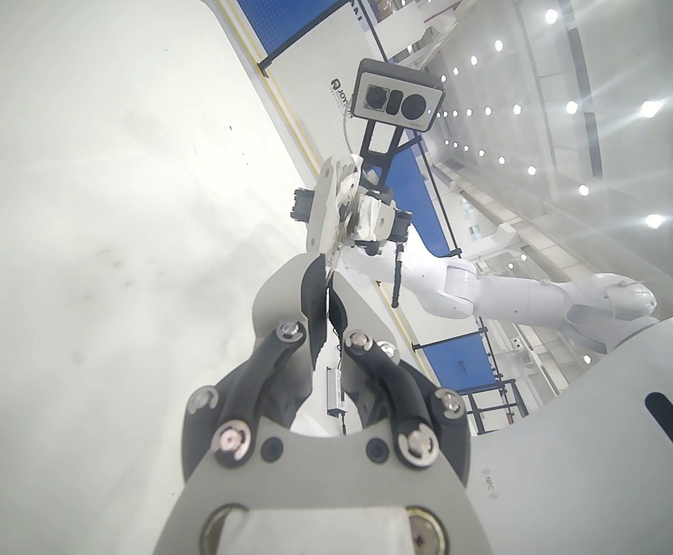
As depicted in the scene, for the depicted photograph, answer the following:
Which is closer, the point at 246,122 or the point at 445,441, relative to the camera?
the point at 445,441

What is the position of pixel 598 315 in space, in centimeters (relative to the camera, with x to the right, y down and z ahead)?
(47.1, 6.7, 40.2)

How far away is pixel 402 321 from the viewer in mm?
3854

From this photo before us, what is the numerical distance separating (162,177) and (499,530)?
59.4 centimetres

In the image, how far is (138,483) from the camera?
16.0cm

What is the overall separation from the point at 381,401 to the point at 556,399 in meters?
0.465

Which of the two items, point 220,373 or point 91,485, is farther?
point 220,373

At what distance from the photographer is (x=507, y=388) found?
2451mm

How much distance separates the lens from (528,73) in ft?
13.354

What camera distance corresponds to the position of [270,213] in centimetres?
45.4

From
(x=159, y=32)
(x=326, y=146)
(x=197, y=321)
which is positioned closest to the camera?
(x=197, y=321)

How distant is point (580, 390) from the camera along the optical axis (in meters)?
0.328

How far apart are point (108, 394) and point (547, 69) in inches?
248.80

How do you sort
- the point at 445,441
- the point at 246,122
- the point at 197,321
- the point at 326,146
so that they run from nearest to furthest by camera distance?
the point at 445,441 → the point at 197,321 → the point at 246,122 → the point at 326,146

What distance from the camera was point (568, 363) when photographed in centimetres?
470.5

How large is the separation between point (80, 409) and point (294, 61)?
122.26 inches

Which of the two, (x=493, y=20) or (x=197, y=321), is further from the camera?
(x=493, y=20)

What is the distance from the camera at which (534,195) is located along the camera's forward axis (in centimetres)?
519.0

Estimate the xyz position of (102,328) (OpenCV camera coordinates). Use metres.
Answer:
(-0.162, 0.037, 0.174)

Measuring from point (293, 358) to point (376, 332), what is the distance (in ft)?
0.107

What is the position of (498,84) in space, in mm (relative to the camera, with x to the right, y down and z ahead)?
(3451, -3867, 4738)

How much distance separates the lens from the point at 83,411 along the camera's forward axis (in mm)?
149

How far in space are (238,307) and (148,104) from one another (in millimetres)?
258
